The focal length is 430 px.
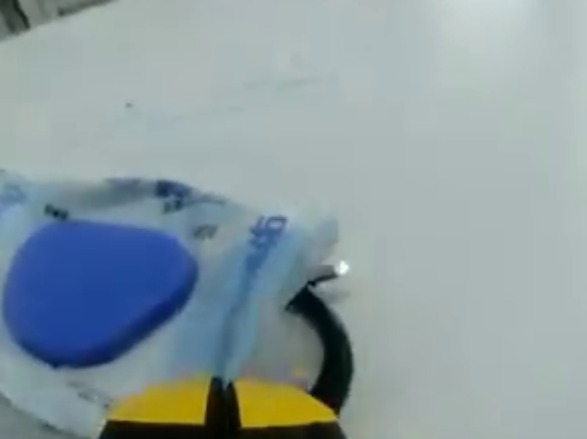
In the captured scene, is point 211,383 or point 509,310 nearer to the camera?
point 211,383

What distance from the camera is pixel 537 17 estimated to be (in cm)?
49.9

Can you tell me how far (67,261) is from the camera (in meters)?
0.181

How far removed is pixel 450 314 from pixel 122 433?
201mm

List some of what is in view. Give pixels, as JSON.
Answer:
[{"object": "black ring", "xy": [334, 346]}]

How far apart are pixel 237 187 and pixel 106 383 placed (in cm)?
20.8

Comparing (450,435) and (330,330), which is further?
(330,330)

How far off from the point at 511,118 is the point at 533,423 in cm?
26.6

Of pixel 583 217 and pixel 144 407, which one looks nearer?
pixel 144 407

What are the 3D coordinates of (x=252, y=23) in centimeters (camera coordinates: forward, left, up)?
(57.6, 5.3, 28.4)

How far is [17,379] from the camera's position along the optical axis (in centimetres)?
15.3

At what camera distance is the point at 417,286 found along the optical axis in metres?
0.250

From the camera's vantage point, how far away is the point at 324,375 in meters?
0.211

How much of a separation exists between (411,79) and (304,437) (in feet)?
1.288

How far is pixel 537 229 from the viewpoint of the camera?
0.863 feet

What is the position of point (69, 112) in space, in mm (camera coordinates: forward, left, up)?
(472, 277, 134)

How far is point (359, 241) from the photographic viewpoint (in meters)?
0.279

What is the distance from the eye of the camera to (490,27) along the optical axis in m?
0.482
